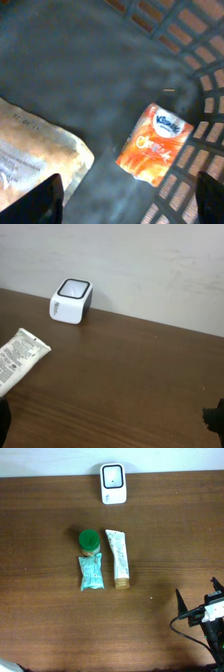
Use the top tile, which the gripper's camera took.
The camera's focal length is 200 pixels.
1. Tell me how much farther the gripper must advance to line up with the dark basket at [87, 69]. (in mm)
148 mm
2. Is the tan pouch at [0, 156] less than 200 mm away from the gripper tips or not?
yes
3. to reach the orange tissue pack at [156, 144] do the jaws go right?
yes
